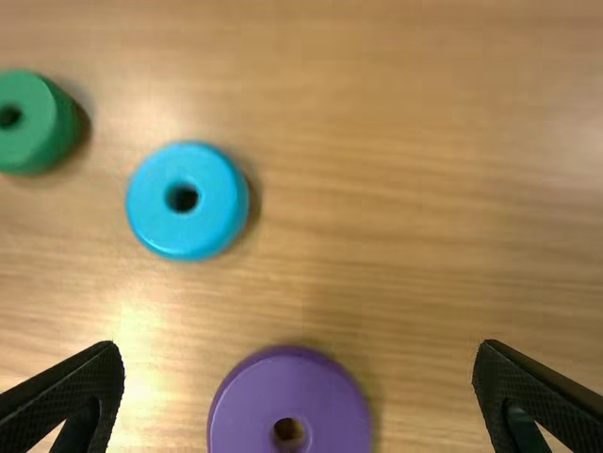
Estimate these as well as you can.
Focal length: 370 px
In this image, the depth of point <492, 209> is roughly 0.197 meters.
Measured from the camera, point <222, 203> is 0.182 meters away.
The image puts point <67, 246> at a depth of 0.203 meters.
